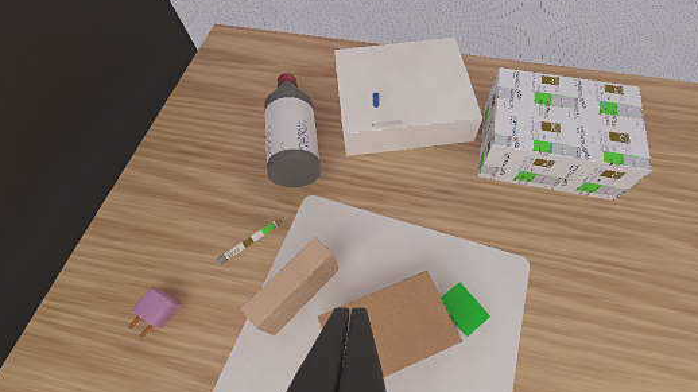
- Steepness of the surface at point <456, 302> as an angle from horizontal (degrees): 0
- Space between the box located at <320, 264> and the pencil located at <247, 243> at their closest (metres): 0.07
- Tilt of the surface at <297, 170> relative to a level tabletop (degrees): 90
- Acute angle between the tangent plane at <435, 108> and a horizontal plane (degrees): 0
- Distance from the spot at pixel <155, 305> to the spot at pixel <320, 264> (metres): 0.20
